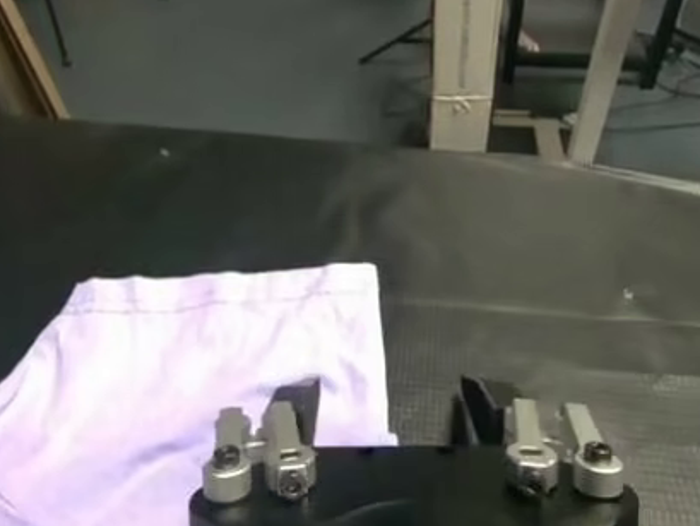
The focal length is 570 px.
the spot at (230, 187) camera distance = 13 inches
depth of the grey textured mat at pixel (637, 449) = 8 inches
the spot at (408, 23) farther than the spot at (464, 7) by = 60 inches
